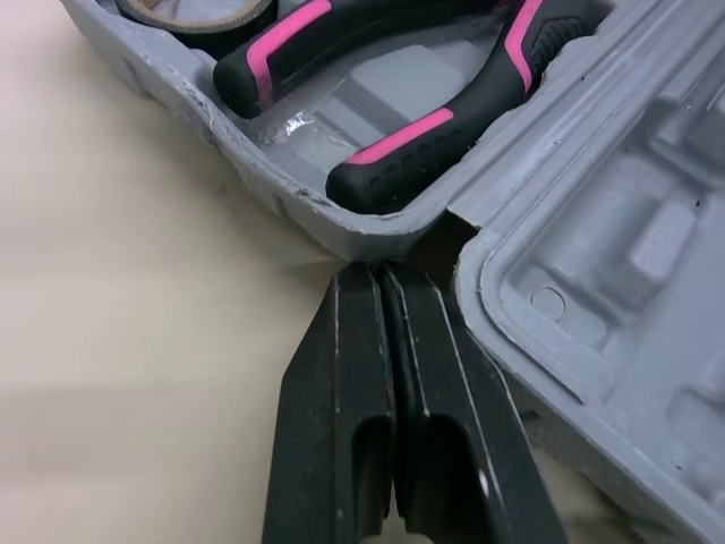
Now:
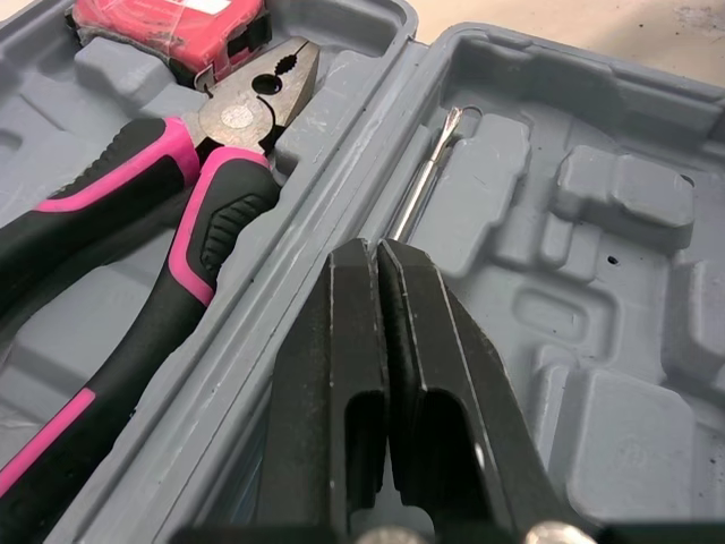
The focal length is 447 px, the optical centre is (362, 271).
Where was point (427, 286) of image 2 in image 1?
on the gripper
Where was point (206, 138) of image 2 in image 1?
out of view
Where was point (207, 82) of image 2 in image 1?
out of view
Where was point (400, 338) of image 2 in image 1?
on the gripper
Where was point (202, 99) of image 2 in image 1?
out of view
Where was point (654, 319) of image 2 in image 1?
out of view
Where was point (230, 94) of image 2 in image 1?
out of view
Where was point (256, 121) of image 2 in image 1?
out of view
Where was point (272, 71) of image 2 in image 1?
out of view
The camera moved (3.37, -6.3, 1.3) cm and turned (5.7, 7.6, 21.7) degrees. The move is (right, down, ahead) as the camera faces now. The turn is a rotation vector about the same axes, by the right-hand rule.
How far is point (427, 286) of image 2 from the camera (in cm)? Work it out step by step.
In image 1: it moves with the camera, so can't triangulate
Depth by eye ≈ 7.9 cm
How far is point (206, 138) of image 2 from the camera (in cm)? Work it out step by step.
In image 1: out of view, so can't triangulate
Depth by eye ≈ 12.1 cm
